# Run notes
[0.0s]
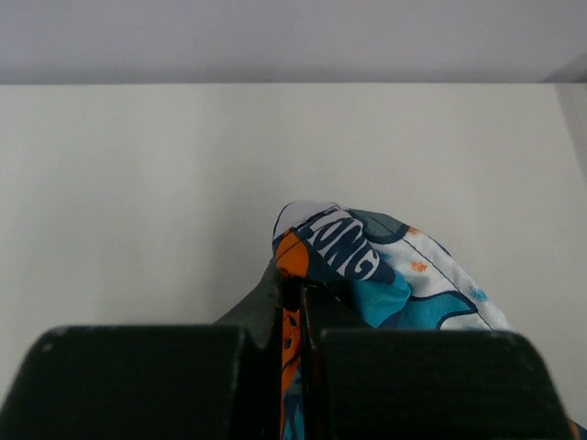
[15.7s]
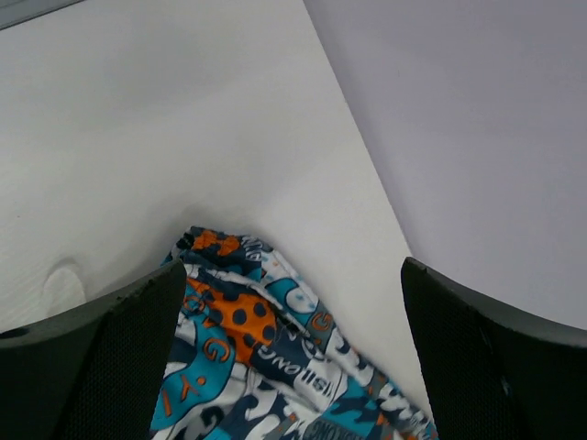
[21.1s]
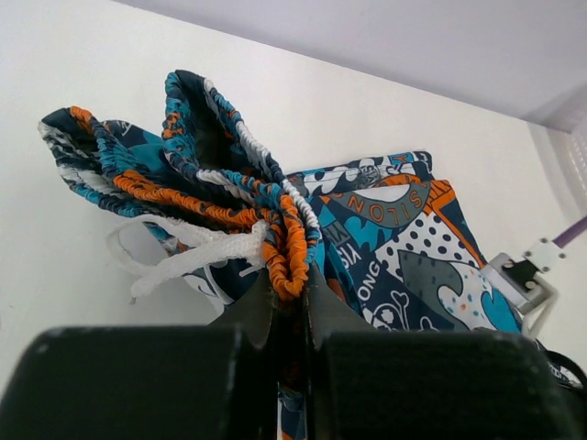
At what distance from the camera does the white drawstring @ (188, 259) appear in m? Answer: 0.147m
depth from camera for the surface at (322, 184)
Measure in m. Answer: 0.415m
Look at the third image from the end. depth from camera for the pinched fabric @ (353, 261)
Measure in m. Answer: 0.119m
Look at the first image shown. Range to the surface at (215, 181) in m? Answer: 0.341m
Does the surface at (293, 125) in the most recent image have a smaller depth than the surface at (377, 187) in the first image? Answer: no
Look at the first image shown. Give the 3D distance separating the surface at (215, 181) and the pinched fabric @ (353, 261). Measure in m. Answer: 0.247m
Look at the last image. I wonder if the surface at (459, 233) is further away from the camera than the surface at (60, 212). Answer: yes
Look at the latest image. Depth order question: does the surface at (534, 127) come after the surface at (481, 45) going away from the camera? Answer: yes
